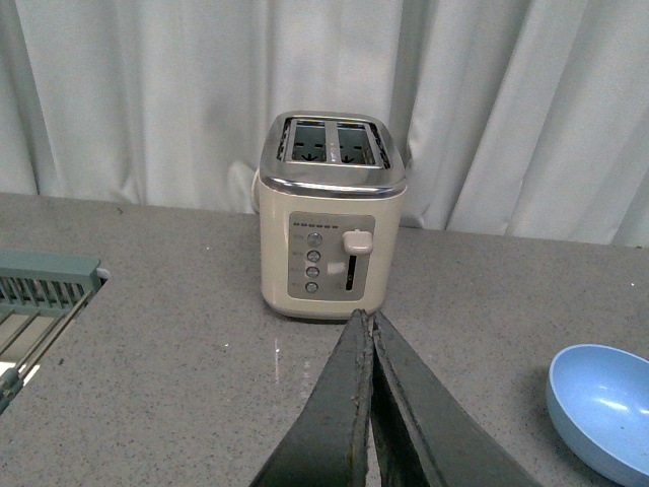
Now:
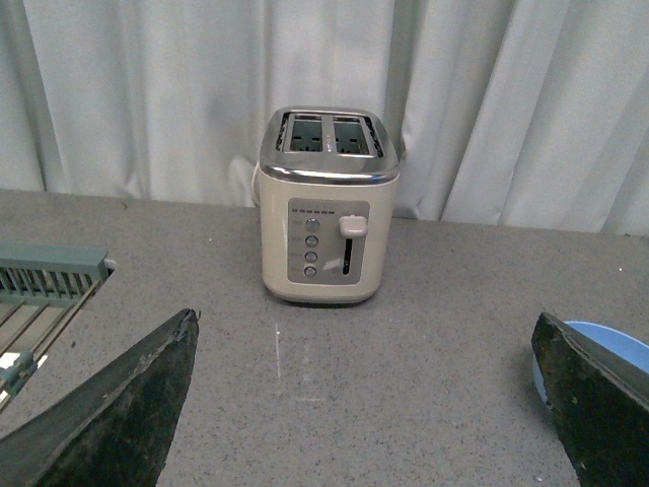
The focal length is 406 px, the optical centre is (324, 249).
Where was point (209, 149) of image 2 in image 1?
[208, 154]
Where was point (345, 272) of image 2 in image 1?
[348, 288]
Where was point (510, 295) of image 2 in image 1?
[519, 311]
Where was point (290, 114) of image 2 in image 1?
[292, 119]
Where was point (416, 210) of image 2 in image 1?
[421, 219]
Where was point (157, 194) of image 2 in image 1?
[154, 199]
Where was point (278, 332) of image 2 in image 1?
[277, 350]
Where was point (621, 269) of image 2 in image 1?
[633, 284]
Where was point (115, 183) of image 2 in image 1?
[110, 187]
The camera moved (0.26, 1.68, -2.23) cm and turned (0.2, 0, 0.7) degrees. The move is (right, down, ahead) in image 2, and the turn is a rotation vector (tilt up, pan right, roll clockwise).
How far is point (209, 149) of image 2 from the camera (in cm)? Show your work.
Same point in image 1: (208, 154)
Lens distortion: small
Corrected for the turn = (208, 154) rotated by (-0.2, 0, -0.7) degrees = (207, 157)
Disparity in y = 157 - 149 = 8 px, too small to triangulate
Depth ≈ 65.0 cm
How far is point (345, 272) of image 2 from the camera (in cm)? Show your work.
Same point in image 1: (348, 288)
Lens distortion: small
Corrected for the turn = (348, 288) rotated by (-0.2, 0, -0.7) degrees = (348, 289)
Disparity in y = 289 - 272 = 17 px
Pixels from centre = 289 - 249 = 40 px
Depth = (focal length × move down - pixels from centre × move ahead) / disparity = (406 × 1.68 - 40 × (-2.23)) / 17 = (682.08 - (-89.2)) / 17 = 771.28 / 17 = 45.4 cm
